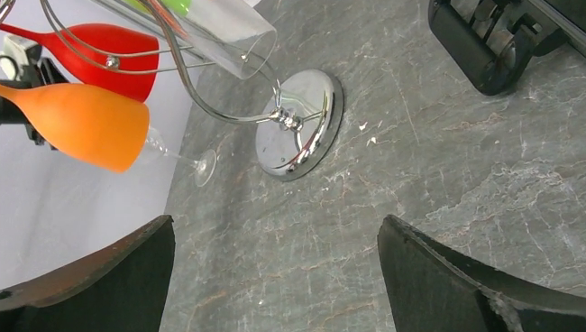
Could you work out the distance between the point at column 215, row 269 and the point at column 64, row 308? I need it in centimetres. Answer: 48.9 centimetres
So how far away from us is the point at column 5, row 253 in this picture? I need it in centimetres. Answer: 65.3 centimetres
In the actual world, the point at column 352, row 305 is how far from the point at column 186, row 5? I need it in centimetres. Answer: 31.2 centimetres
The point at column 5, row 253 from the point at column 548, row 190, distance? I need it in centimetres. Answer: 78.8 centimetres
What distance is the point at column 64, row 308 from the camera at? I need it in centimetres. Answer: 7.0 centimetres
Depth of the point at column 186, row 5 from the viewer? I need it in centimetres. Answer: 36.1 centimetres
